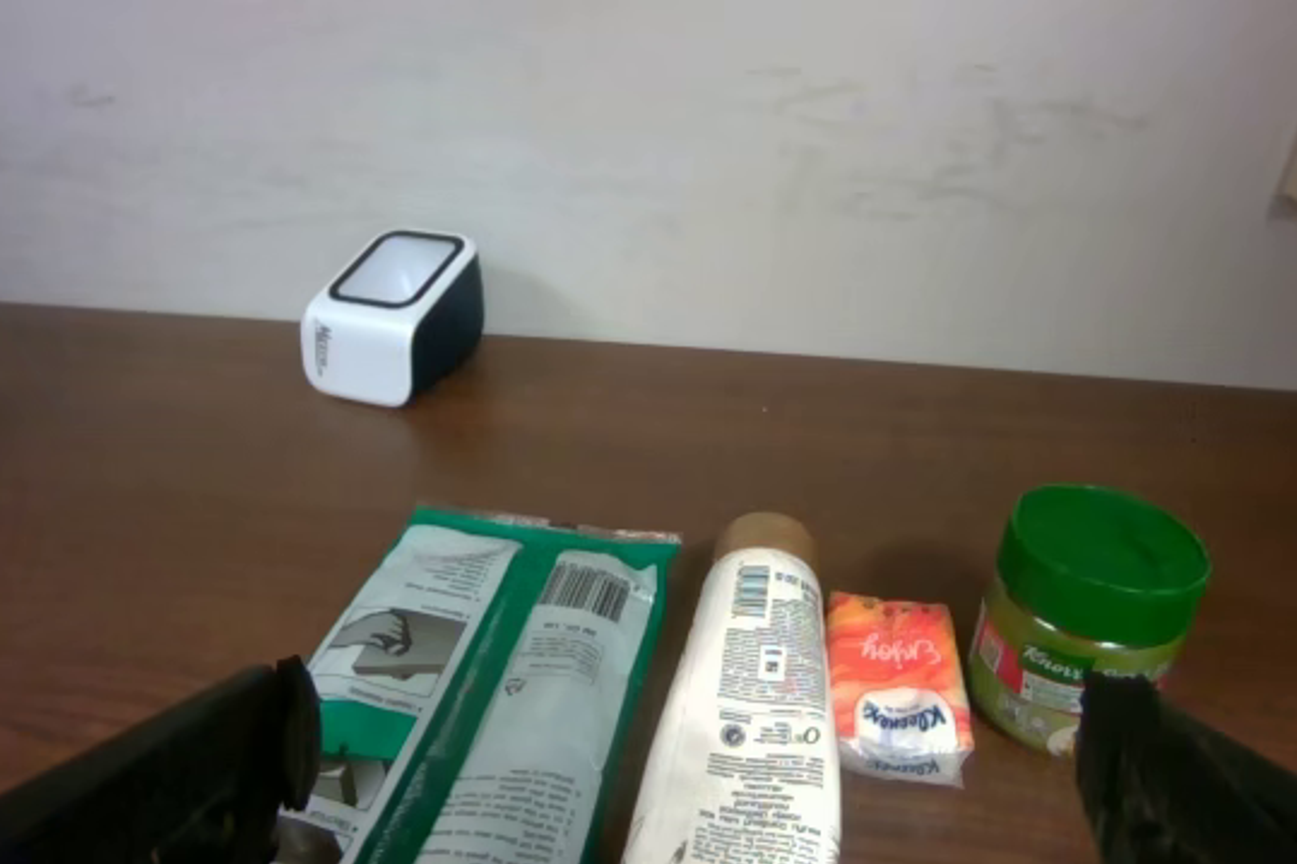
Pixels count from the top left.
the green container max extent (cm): 9.9
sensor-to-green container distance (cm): 25.7
